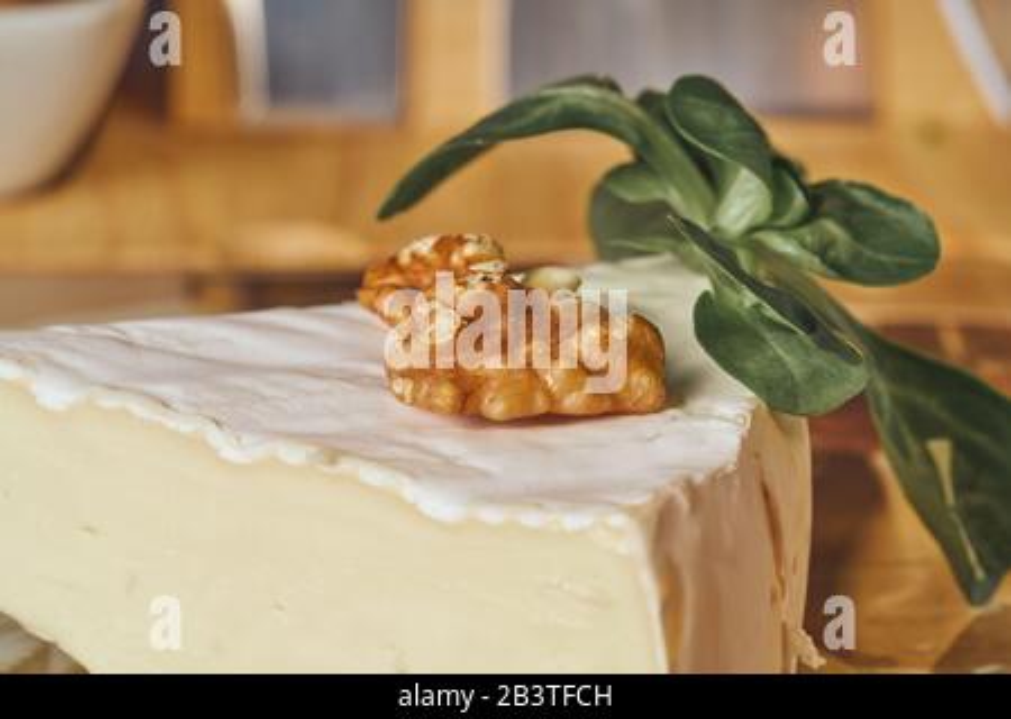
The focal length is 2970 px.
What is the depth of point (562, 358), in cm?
28.5
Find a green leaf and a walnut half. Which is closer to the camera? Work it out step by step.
Green leaf: at (565, 117), depth: about 32.4 cm
Walnut half: at (506, 338), depth: about 28.9 cm
Compare the depths: 28.9 < 32.4
Answer: walnut half
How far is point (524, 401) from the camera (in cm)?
28.4
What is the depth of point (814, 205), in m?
0.322
